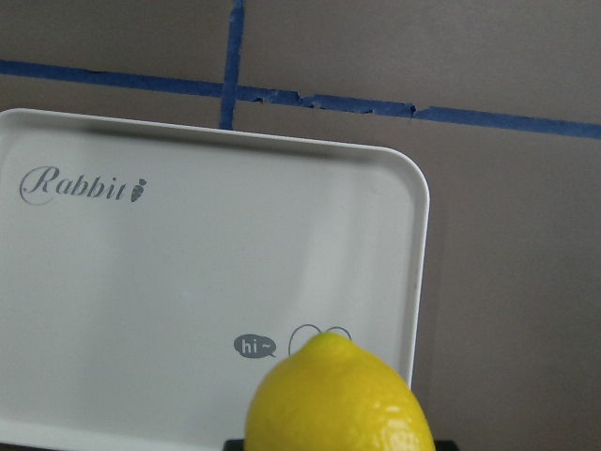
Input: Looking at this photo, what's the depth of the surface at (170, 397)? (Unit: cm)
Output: 29.7
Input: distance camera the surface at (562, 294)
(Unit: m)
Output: 0.297
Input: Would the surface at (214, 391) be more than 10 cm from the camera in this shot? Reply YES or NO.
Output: YES
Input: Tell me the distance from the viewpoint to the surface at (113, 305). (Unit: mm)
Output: 300
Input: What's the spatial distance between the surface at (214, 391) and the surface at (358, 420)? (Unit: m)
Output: 0.201
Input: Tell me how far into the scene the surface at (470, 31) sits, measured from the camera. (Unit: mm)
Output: 300
